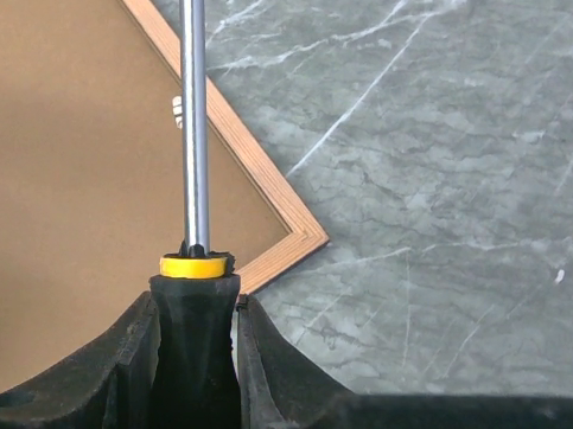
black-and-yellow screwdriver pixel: x=192, y=135
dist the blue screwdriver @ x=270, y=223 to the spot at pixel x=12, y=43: not found
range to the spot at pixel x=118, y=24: 353 mm
